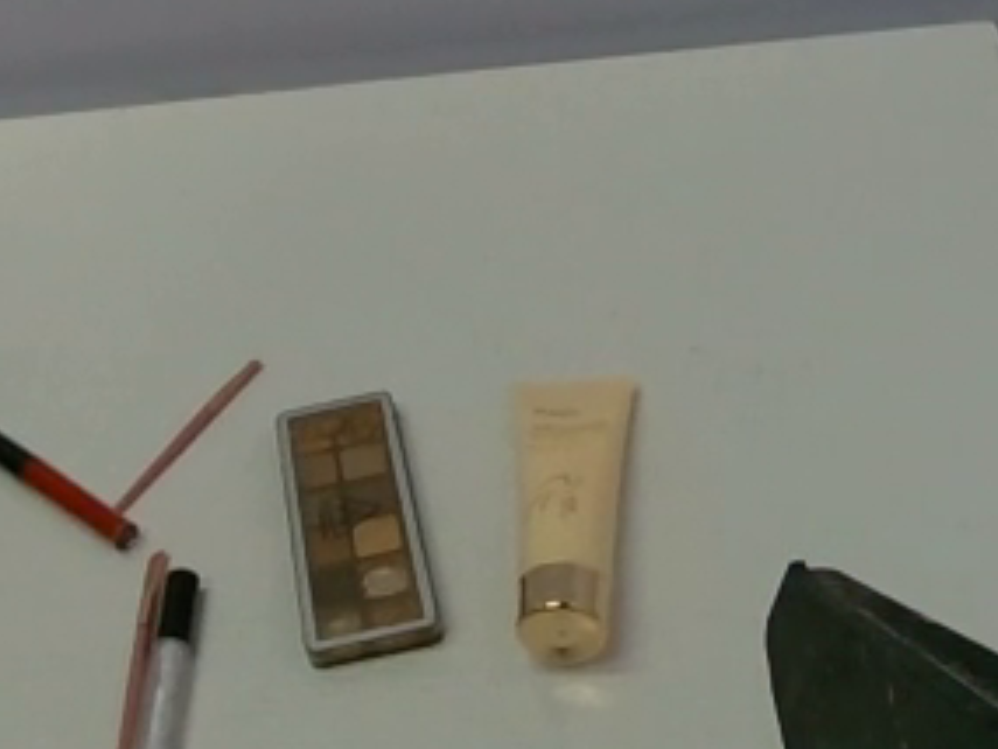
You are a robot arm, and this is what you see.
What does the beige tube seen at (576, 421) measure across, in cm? Approx. 3.6 cm
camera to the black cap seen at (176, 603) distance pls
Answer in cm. Approx. 54.0 cm
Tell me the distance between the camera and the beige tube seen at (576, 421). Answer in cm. Approx. 56.6 cm
